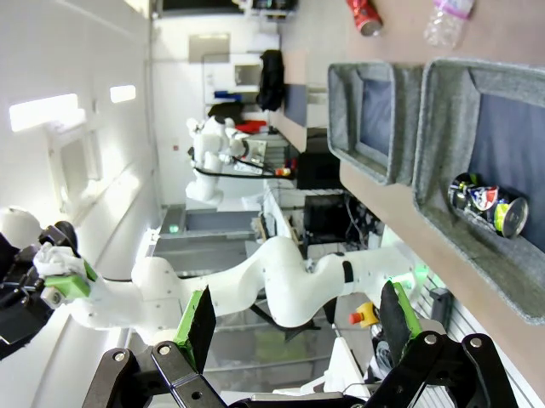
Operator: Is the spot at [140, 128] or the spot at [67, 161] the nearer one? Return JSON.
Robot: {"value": "spot at [67, 161]"}
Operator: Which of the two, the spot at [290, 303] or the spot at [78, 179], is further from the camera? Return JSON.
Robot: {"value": "spot at [78, 179]"}
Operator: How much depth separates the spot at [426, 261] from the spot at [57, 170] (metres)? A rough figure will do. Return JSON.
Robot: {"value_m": 1.6}
